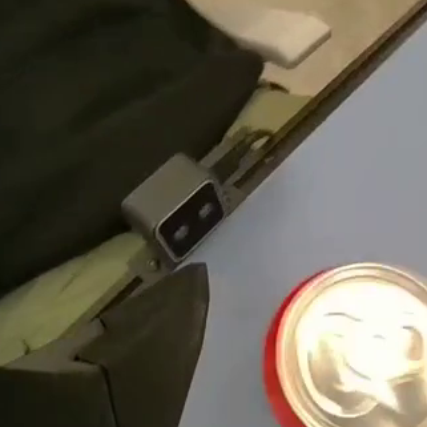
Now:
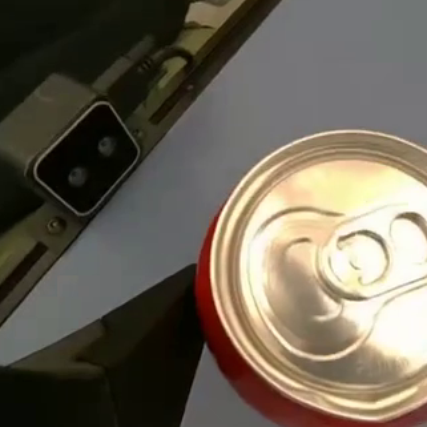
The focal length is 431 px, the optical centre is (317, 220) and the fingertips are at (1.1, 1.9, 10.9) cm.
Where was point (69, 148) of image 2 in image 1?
[181, 211]
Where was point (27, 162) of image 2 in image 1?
[153, 224]
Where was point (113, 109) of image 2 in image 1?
[215, 186]
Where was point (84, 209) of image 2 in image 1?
[179, 256]
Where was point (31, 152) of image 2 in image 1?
[157, 216]
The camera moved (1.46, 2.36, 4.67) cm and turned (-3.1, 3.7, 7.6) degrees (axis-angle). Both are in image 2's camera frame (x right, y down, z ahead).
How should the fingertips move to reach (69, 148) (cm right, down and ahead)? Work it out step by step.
Same point in image 1: (181, 211)
Lens distortion: small
Without the rotation = (181, 211) rotated by (3.1, -3.7, -7.6) degrees = (148, 208)
Shift in x = 148 − 69 = 79 px
Pixels from centre = 148 − 317 = -169 px
Depth = (focal length × move right − pixels from centre × move ahead) / shift = (431 × 1.46 − (-169) × 4.67) / 79 = (629.26 − (-789.23)) / 79 = 1418.49 / 79 = 18.0 cm
Right of the camera = (x − centre x) × depth / focal length = (69 − 317) × 18.0 / 431 = -10.4 cm
Down from the camera = (y − centre y) × depth / focal length = (148 − 220) × 18.0 / 431 = -3.0 cm
Offset = (right, down, depth) − fingertips = (-10.4, -3.0, 18.0) − (1.1, 1.9, 10.9) = (-11.5, -4.9, 7.1) cm
Between the fingers? no
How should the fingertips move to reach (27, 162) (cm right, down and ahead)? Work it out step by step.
Same point in image 1: (153, 224)
Lens distortion: small
Without the rotation = (153, 224) rotated by (3.1, -3.7, -7.6) degrees = (121, 225)
Shift in x = 121 − 27 = 94 px
Pixels from centre = 121 − 317 = -196 px
Depth = (focal length × move right − pixels from centre × move ahead) / shift = (431 × 1.46 − (-196) × 4.67) / 94 = (629.26 − (-915.32)) / 94 = 1544.58 / 94 = 16.4 cm
Right of the camera ≈ -11.2 cm
Down from the camera ≈ -2.2 cm
Offset = (right, down, depth) − fingertips = (-11.2, -2.2, 16.4) − (1.1, 1.9, 10.9) = (-12.3, -4.1, 5.5) cm
Between the fingers? no
